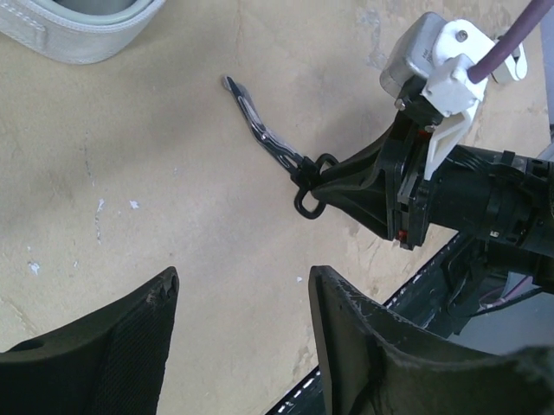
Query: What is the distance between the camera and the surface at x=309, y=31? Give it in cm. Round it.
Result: 32 cm.
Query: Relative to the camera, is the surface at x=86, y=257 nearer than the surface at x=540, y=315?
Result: Yep.
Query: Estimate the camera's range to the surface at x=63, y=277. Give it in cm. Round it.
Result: 24 cm.
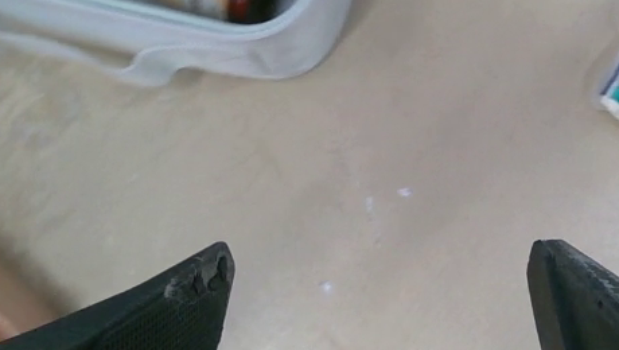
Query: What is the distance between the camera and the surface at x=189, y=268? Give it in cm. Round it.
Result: 13 cm.
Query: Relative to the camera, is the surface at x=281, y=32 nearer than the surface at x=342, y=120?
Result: Yep.
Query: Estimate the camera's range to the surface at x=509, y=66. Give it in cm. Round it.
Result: 34 cm.
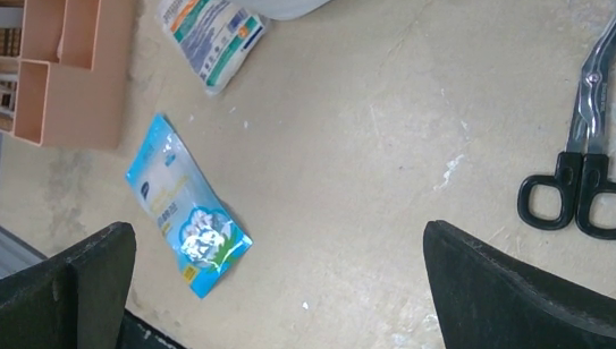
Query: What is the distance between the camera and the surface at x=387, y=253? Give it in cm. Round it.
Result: 36 cm.
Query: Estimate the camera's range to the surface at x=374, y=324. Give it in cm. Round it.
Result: 37 cm.
